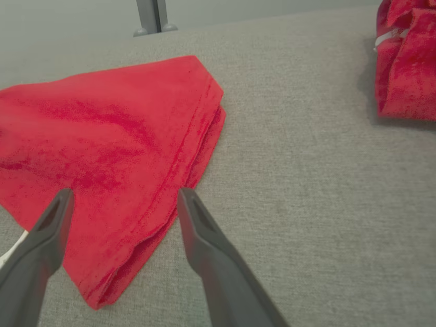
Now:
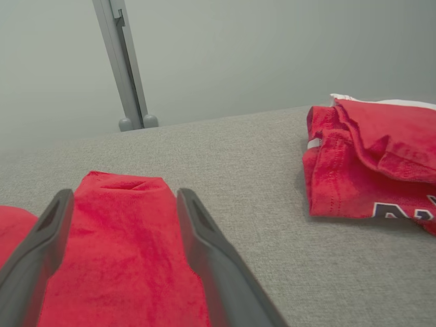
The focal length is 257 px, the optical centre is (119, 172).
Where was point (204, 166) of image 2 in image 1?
[246, 66]
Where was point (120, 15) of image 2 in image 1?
out of view
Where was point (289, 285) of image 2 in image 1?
[349, 189]
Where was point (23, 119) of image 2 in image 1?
[24, 30]
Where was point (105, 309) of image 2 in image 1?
[137, 210]
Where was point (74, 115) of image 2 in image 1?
[82, 25]
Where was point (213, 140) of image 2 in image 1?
[255, 39]
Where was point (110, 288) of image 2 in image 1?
[142, 190]
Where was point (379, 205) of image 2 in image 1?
out of view
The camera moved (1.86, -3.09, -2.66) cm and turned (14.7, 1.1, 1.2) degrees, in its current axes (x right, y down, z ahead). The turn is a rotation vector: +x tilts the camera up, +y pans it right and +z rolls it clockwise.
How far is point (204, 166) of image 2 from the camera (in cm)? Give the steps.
In image 1: (246, 66)
Lens distortion: small
Corrected for the turn = (246, 66) rotated by (-14.7, -1.1, -1.2) degrees = (230, 135)
Shift in y = 135 − 166 = -31 px
Pixels from centre = 135 − 172 = -37 px
Depth = (focal length × move down − pixels from centre × move ahead) ÷ shift = (257 × (-3.09) − (-37) × (-2.66)) ÷ (-31) = (-794.13 − 98.42) ÷ (-31) = -892.55 ÷ (-31) = 28.8 cm
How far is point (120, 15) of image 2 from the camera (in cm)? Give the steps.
In image 1: out of view, so can't triangulate
Depth by eye ≈ 58.4 cm
